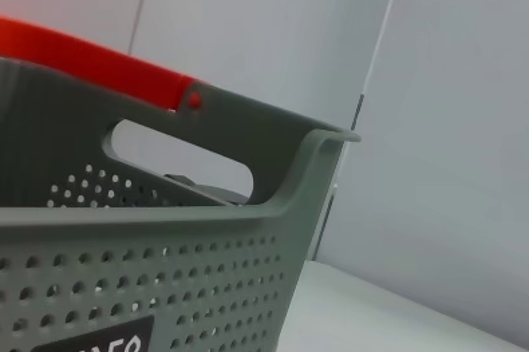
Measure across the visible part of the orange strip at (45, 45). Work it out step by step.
Actual span: about 2.3 cm
Opposite edges: (41, 64), (50, 29)
Span in pixels = sqrt((50 - 41)^2 + (64 - 29)^2) = 36 px
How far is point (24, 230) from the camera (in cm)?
23.5
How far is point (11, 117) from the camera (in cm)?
51.7
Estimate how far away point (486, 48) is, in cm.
90.5
